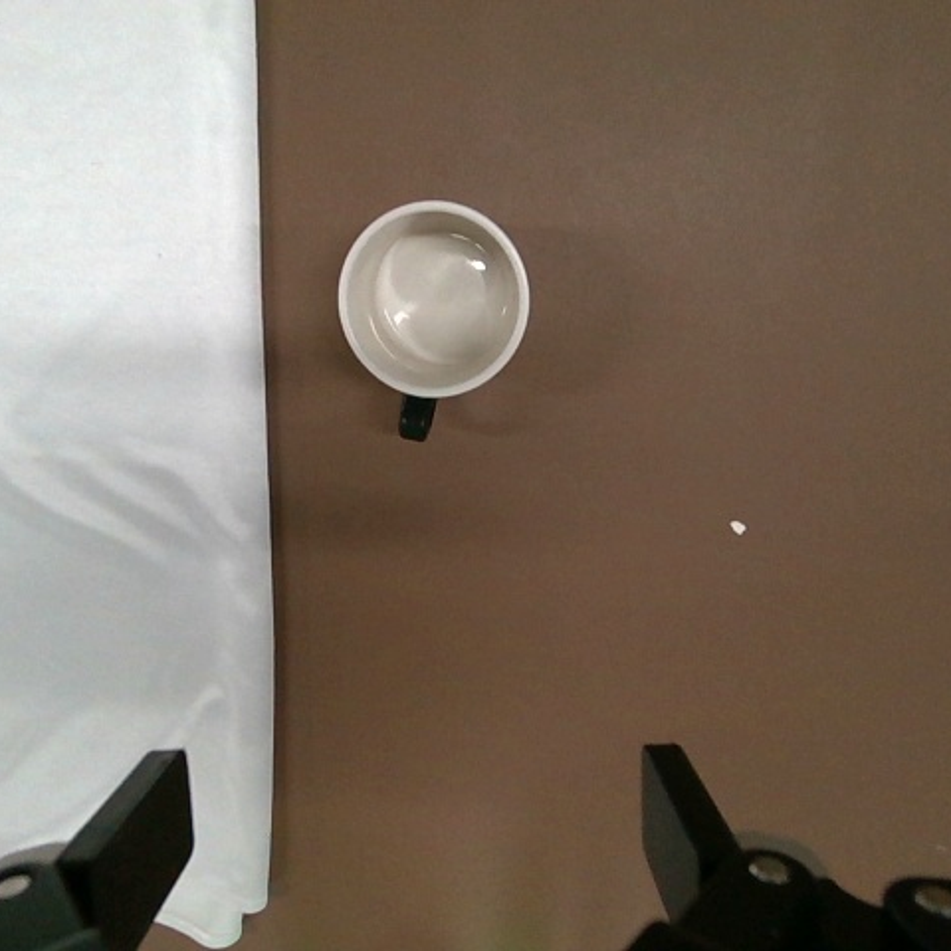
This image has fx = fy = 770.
Taken left-right from the claw, the black handle is located 1.5 centimeters to the left.
For the fingertips to be even with the mug, the arm must advance 31.4 centimeters.
Only counting the approach direction, the black handle is forward of the fingertip plane by 27.1 centimeters.
